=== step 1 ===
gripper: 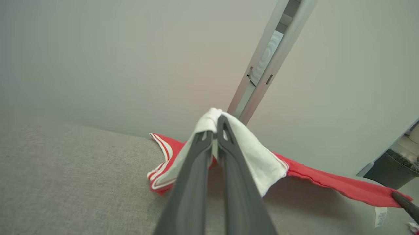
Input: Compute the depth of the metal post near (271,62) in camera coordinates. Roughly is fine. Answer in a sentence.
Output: I'd estimate 0.50 m.
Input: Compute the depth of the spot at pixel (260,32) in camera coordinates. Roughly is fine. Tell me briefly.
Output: Estimated at 0.45 m.
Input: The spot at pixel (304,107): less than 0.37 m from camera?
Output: no
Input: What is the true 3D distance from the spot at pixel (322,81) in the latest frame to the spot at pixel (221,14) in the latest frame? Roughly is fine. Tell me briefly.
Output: 0.43 m or so.
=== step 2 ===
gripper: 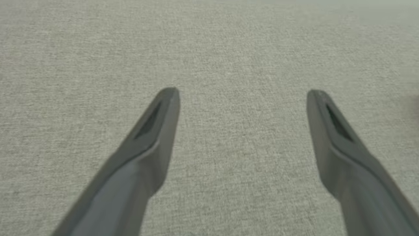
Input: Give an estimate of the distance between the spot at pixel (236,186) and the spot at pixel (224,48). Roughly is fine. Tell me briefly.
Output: Just about 0.14 m.
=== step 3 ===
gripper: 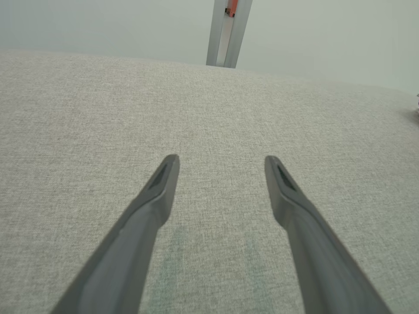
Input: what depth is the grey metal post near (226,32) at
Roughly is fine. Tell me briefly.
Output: 0.60 m, roughly.
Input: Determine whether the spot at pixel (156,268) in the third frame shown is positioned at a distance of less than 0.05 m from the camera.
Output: no
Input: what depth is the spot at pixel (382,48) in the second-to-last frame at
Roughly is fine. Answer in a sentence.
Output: The depth is 0.32 m.
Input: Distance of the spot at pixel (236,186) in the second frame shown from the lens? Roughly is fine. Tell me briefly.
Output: Around 0.19 m.
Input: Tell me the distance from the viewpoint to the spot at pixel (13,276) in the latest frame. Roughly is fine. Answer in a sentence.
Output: It's 0.11 m away.
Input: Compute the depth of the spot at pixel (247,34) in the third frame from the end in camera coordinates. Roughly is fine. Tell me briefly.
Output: Roughly 0.45 m from the viewpoint.
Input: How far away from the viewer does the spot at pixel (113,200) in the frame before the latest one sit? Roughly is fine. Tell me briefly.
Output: Depth: 0.07 m.
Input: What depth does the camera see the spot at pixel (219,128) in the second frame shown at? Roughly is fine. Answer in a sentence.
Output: The depth is 0.21 m.
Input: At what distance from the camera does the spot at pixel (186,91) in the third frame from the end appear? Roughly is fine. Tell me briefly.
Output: Approximately 0.51 m.
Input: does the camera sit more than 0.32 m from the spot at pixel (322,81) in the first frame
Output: yes
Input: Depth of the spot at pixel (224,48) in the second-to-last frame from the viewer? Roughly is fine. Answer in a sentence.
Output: I'd say 0.28 m.
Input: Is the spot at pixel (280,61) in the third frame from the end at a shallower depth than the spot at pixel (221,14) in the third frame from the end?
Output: no
